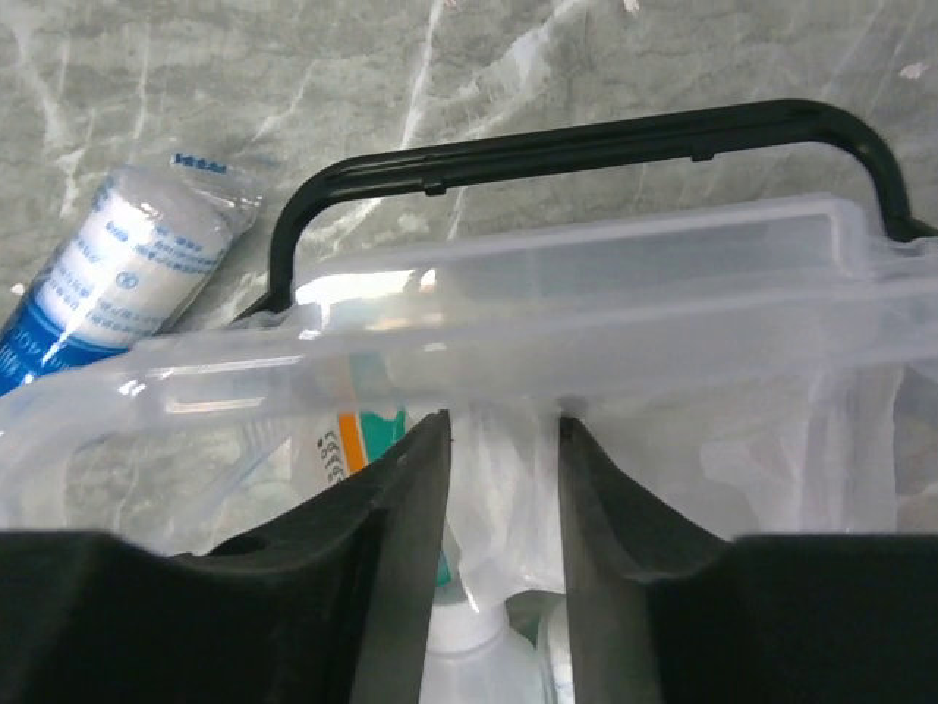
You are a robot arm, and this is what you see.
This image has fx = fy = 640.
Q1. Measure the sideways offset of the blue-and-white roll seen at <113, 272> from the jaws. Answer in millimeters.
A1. left by 102 millimeters

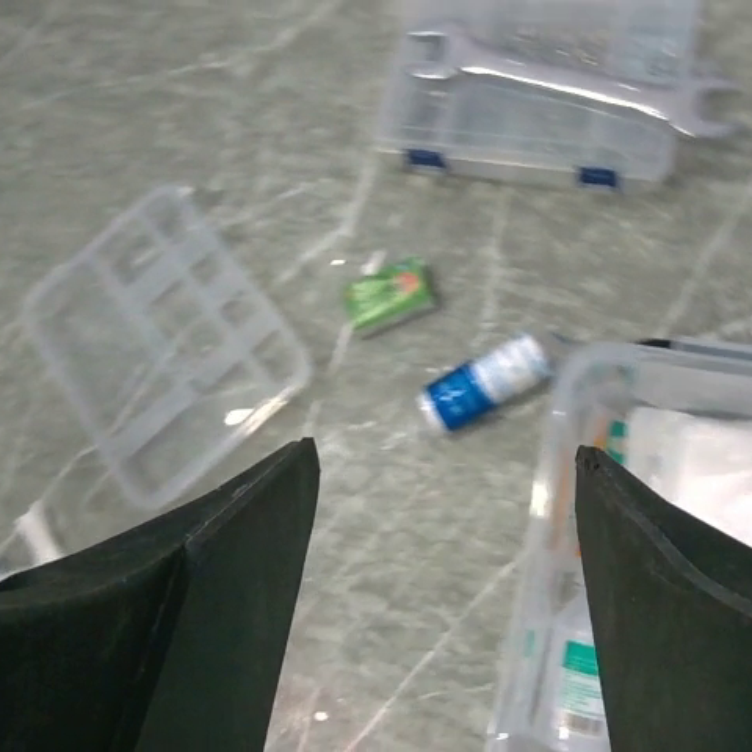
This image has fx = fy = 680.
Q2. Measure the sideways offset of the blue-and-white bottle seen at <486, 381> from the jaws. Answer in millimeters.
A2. right by 16 millimeters

